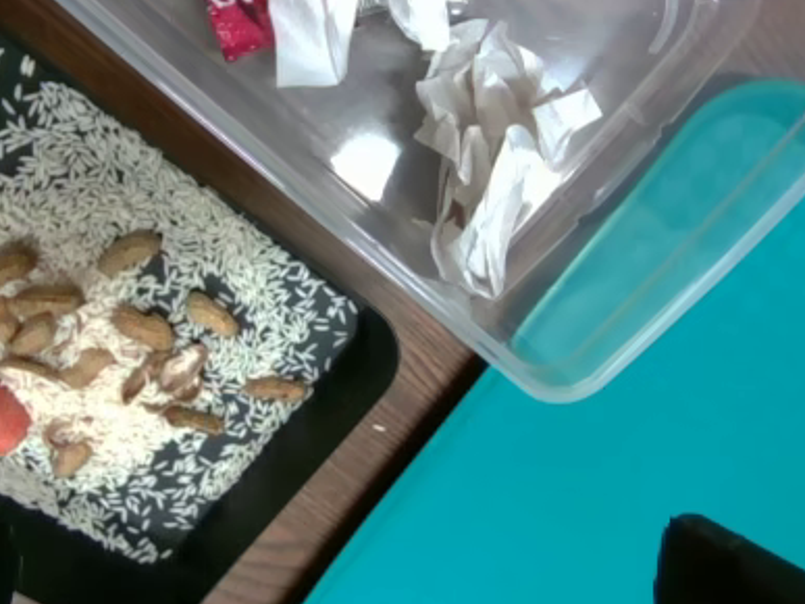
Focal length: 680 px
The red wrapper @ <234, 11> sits 7.4 in from the gripper's fingertips.
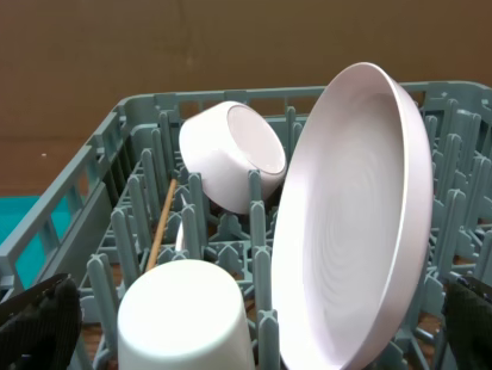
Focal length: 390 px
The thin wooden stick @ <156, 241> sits 11.6 in from the gripper's fingertips.
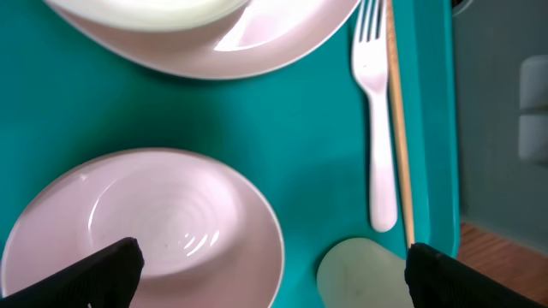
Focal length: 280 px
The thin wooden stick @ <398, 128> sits 5.7 in from the gripper's fingertips.
